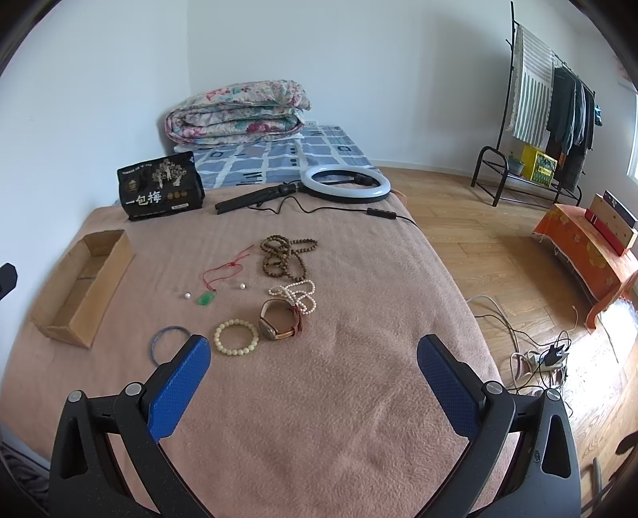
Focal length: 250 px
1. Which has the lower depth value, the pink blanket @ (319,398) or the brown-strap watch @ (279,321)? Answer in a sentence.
In this photo, of the pink blanket @ (319,398) and the brown-strap watch @ (279,321), the one closer to the camera is the pink blanket.
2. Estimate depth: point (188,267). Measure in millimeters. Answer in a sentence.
Seen from the camera, point (188,267) lies at a depth of 407 mm.
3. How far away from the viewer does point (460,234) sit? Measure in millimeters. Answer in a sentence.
Looking through the camera, point (460,234) is about 1072 mm away.
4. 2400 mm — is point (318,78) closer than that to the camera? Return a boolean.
True
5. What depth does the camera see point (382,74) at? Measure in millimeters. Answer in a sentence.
Seen from the camera, point (382,74) lies at a depth of 1242 mm.
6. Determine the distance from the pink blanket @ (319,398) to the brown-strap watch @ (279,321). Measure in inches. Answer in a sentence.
Measured in 3D, the distance from the pink blanket @ (319,398) to the brown-strap watch @ (279,321) is 4.8 in.
